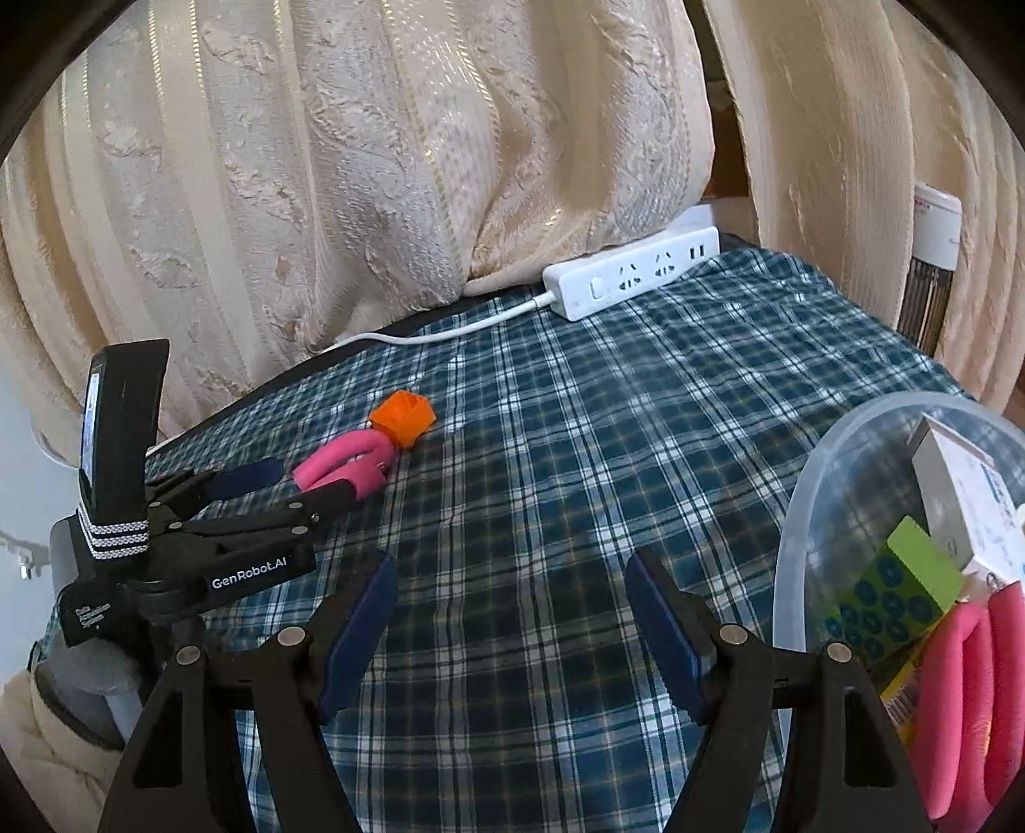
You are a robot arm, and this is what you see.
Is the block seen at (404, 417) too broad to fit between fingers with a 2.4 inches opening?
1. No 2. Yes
1
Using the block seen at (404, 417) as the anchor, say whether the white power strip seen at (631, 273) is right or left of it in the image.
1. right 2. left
1
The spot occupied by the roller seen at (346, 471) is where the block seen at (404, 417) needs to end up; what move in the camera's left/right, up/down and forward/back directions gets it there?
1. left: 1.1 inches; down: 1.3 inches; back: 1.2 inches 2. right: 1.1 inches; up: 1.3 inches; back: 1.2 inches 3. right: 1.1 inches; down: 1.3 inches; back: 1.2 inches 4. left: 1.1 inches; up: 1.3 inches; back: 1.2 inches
1
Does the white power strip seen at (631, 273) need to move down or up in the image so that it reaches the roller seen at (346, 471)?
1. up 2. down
2
